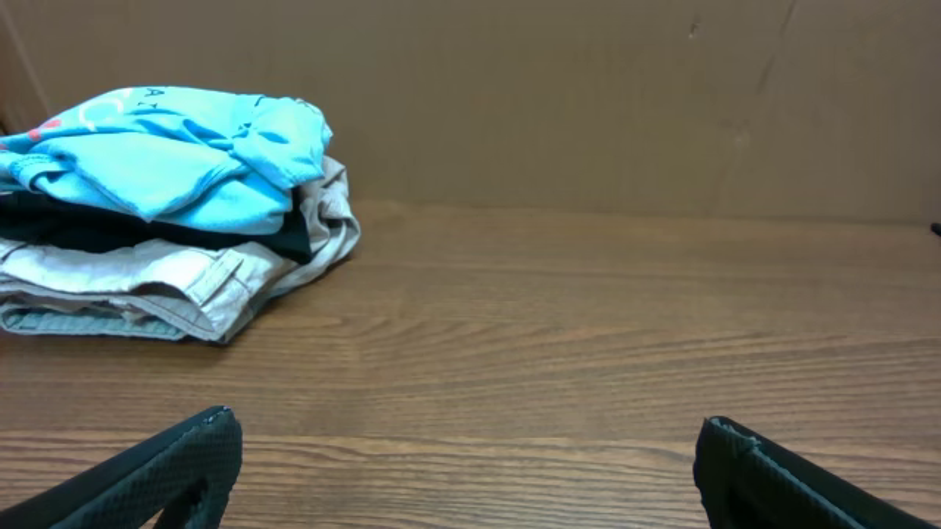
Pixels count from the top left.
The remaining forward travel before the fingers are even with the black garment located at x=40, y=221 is 227 millimetres.
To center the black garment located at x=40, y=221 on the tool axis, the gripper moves 291 millimetres to the left and 41 millimetres down.
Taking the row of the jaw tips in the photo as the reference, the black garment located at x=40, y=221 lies above it.
